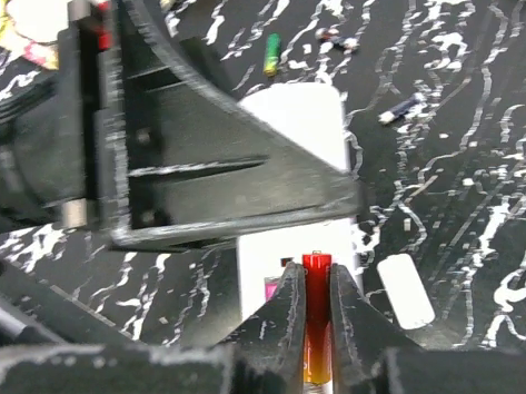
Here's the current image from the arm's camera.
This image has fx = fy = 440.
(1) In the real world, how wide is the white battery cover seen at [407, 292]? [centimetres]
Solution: 3.1 centimetres.
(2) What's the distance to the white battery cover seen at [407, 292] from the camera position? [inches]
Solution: 14.1 inches.
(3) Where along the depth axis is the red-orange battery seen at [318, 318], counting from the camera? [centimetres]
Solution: 13.6 centimetres.
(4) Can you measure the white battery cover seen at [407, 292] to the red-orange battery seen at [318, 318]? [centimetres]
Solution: 23.6 centimetres.
